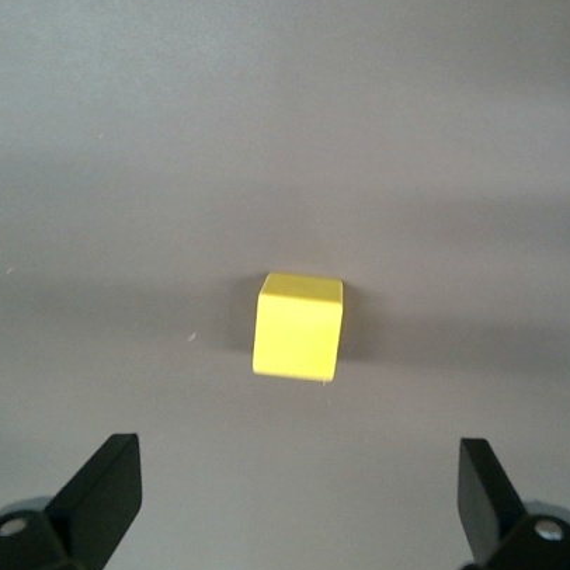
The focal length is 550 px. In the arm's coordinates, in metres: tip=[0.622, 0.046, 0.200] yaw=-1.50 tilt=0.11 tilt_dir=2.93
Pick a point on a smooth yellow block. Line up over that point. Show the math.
Smooth yellow block: at (301, 308)
Spot straight below the gripper: (329, 283)
Gap right in the image: about -0.016 m
Gap up in the image: about -0.008 m
Image right, in the arm's axes = (cos(yaw), sin(yaw)) = (cos(-1.50), sin(-1.50)) = (0.071, -0.997)
Image up, in the arm's axes = (-sin(yaw), cos(yaw)) = (0.997, 0.071)
Move = gap right * image right + gap up * image up = -0.016 * (0.071, -0.997) + (-0.008) * (0.997, 0.071) = (-0.009, 0.015) m
Goal = tip + move = (0.622, 0.046) + (-0.009, 0.015) = (0.613, 0.061) m
Distance to move = sqrt((-0.009)^2 + 0.015^2) = 0.017 m
Lined up before moving (within 0.02 m)? 0.017 < 0.02, so yes
